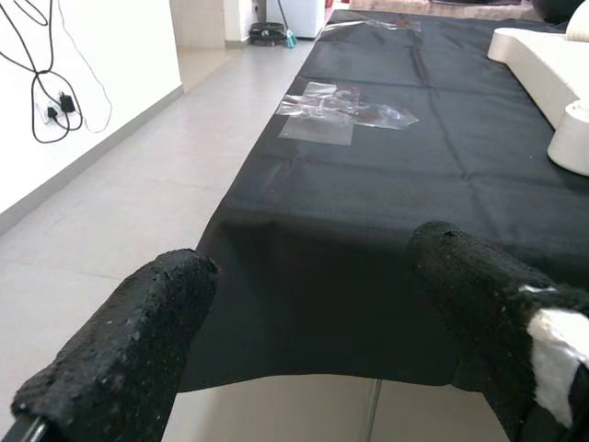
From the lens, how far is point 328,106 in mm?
357

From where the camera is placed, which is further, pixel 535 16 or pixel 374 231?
pixel 535 16

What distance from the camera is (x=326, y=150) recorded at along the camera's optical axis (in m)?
0.289

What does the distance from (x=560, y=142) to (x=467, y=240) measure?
25.3cm

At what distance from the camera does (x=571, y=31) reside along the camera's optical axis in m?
0.480

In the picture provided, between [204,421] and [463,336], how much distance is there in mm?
770

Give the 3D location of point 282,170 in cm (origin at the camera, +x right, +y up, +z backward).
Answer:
(-1.1, 3.5, -26.5)

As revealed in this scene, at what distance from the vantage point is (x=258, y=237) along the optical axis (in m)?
0.234

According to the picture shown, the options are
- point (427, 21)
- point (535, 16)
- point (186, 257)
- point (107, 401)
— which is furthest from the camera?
point (535, 16)

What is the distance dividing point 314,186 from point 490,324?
0.190 meters

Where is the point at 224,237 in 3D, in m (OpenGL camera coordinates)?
(-0.047, -0.010, -0.242)

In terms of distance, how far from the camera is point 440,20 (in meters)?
0.779

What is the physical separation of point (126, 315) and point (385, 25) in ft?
2.519

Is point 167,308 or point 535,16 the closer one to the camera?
point 167,308

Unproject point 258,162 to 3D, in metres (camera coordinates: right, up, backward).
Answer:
(-0.029, 0.042, -0.273)

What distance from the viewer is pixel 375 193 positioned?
24.7cm

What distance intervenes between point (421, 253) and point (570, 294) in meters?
0.037

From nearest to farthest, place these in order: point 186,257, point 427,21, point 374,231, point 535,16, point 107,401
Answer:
1. point 107,401
2. point 186,257
3. point 374,231
4. point 427,21
5. point 535,16

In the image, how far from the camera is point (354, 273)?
0.753ft

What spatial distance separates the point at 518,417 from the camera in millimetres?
65

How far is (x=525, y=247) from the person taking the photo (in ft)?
0.689

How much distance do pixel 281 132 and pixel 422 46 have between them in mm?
390

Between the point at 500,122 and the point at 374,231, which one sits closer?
the point at 374,231
